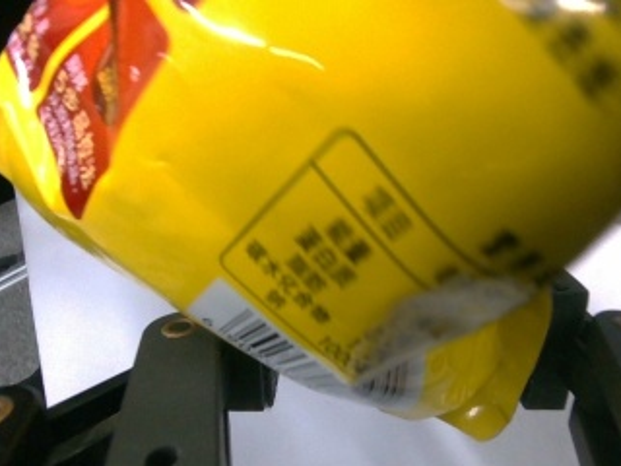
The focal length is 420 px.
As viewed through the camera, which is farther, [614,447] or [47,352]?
[47,352]

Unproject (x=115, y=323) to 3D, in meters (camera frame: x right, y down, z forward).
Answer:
(-0.082, 0.038, 0.186)

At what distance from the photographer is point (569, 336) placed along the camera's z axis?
0.07 metres

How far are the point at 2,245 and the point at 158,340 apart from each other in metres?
1.40

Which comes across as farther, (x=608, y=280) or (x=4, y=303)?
(x=4, y=303)

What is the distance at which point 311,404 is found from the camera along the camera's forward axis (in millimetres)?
146

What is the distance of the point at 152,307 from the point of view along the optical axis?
18.6 cm

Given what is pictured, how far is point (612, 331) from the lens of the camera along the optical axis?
64mm

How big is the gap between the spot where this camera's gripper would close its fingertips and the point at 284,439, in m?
0.07

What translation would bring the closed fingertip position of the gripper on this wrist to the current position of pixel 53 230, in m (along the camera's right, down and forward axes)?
(-0.152, -0.008, 0.120)

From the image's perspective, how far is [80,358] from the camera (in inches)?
7.10

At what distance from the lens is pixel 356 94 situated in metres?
0.05

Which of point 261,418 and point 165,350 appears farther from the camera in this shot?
point 261,418

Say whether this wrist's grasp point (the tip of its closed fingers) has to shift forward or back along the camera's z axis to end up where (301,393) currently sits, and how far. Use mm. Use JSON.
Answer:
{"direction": "forward", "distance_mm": 38}

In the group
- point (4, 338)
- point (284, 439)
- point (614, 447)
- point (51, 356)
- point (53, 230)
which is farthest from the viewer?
point (4, 338)

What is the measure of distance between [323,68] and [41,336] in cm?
20.1

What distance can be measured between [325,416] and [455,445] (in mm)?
43

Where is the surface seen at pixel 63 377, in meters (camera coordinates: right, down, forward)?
(-0.098, 0.058, 0.177)

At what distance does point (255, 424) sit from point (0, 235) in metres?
1.37

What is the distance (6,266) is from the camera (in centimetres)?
116.7

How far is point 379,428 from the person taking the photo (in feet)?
0.45

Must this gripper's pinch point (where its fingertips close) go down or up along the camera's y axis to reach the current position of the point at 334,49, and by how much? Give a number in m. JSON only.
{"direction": "up", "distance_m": 0.024}

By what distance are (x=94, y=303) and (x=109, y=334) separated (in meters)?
0.02

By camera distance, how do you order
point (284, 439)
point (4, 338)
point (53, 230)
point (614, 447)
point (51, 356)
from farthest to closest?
point (4, 338), point (53, 230), point (51, 356), point (284, 439), point (614, 447)

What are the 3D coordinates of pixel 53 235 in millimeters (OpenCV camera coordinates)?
(-132, 1, 228)

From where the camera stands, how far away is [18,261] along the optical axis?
1166 millimetres

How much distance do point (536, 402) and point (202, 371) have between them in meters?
0.06
